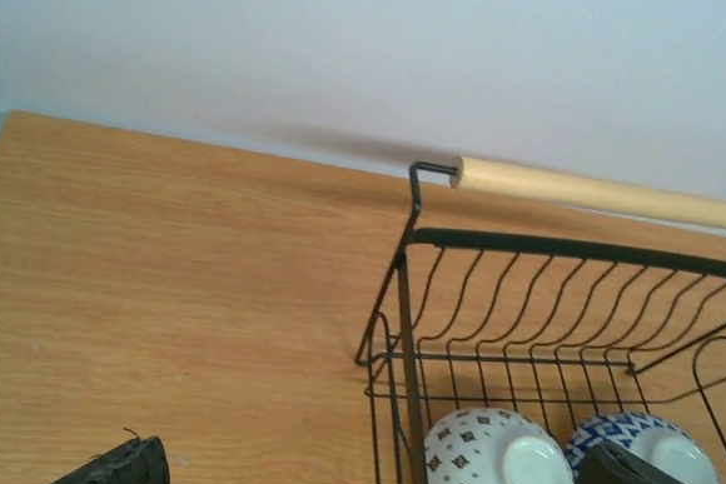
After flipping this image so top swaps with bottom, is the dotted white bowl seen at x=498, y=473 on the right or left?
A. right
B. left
A.
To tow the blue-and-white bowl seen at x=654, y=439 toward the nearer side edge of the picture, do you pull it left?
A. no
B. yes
A.
